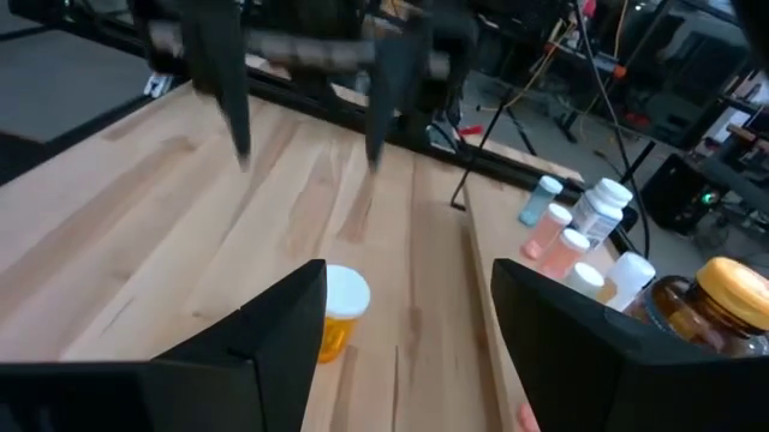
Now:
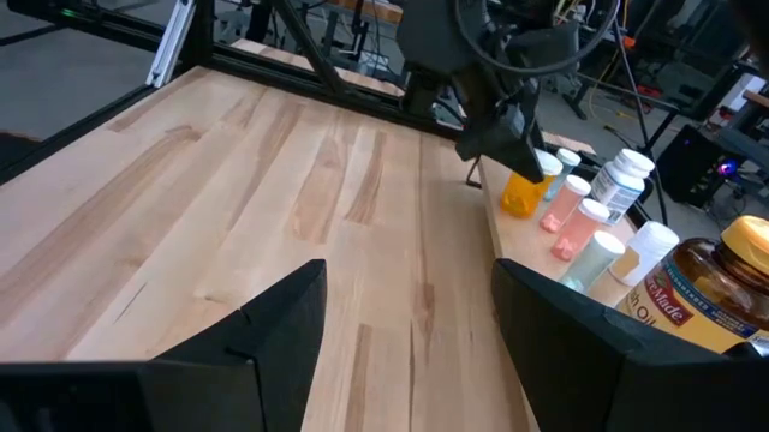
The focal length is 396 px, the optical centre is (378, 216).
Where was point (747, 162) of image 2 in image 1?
[730, 193]
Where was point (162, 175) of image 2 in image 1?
[156, 187]
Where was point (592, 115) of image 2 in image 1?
[583, 139]
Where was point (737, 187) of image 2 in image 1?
[720, 217]
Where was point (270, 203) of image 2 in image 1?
[262, 219]
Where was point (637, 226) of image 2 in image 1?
[617, 254]
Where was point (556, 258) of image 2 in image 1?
hidden
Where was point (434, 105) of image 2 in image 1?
[428, 127]
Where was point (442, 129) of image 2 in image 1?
[436, 151]
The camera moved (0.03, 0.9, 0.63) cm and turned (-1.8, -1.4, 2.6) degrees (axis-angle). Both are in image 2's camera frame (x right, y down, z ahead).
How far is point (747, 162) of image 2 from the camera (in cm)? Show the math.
Match in image 1: (730, 193)
Lens distortion: small
Corrected for the turn = (730, 193) rotated by (1.8, 1.4, -2.6) degrees = (747, 163)
Disparity in y = 163 - 162 = 1 px, too small to triangulate
Depth: about 310.6 cm
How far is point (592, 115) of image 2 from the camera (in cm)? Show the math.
Match in image 1: (583, 139)
Lens distortion: small
Corrected for the turn = (583, 139) rotated by (1.8, 1.4, -2.6) degrees = (593, 115)
Disparity in x = 593 - 592 = 1 px, too small to triangulate
Depth: about 425.1 cm
